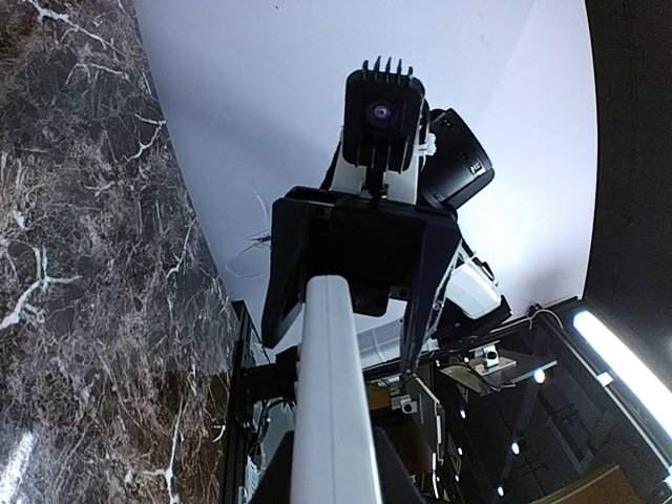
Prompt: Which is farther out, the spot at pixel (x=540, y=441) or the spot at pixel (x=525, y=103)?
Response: The spot at pixel (x=540, y=441)

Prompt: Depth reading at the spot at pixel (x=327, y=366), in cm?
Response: 8.6 centimeters

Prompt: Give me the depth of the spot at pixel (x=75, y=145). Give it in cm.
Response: 26.9 centimeters

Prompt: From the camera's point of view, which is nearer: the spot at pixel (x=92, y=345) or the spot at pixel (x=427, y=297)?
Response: The spot at pixel (x=427, y=297)

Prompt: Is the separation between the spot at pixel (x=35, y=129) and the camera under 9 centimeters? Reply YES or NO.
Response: NO

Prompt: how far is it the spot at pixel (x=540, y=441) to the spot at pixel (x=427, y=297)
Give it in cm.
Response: 472.3 centimeters

